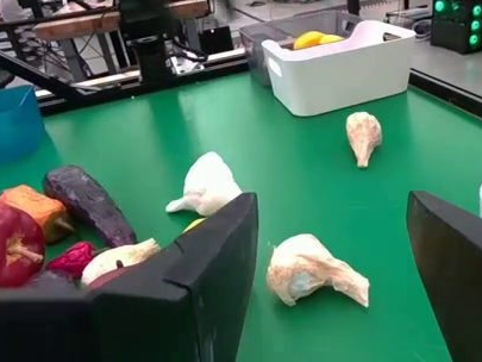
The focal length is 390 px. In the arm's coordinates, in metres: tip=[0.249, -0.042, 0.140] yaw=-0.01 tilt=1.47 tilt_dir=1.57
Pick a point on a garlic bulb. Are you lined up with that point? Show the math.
Garlic bulb: pixel (305, 268)
Going straight down, the gripper lands: below the picture
Error right in the picture ≈ -0.015 m
Error up in the picture ≈ 0.099 m
Picture right, in the arm's axes = (cos(yaw), sin(yaw)) = (cos(-0.01), sin(-0.01)) = (1.000, -0.010)
Picture up, in the arm's axes = (-sin(yaw), cos(yaw)) = (0.010, 1.000)
Move = error right · picture right + error up · picture up = -0.015 · (1.000, -0.010) + 0.099 · (0.010, 1.000) = (-0.014, 0.099) m
Goal = tip + move = (0.249, -0.042) + (-0.014, 0.099) = (0.235, 0.057) m
Distance to move = √((-0.014)² + 0.099²) = 0.100 m
Lined up (within 0.02 m)? 0.100 ≥ 0.02, so no
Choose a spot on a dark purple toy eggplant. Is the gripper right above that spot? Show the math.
Dark purple toy eggplant: pixel (72, 187)
Going straight down, the gripper lands: below the picture
Error right in the picture ≈ -0.227 m
Error up in the picture ≈ 0.212 m
Picture right, in the arm's axes = (cos(yaw), sin(yaw)) = (cos(-0.01), sin(-0.01)) = (1.000, -0.010)
Picture up, in the arm's axes = (-sin(yaw), cos(yaw)) = (0.010, 1.000)
Move = error right · picture right + error up · picture up = -0.227 · (1.000, -0.010) + 0.212 · (0.010, 1.000) = (-0.225, 0.214) m
Goal = tip + move = (0.249, -0.042) + (-0.225, 0.214) = (0.024, 0.172) m
Distance to move = √((-0.225)² + 0.214²) = 0.311 m
Lined up (within 0.02 m)? 0.311 ≥ 0.02, so no
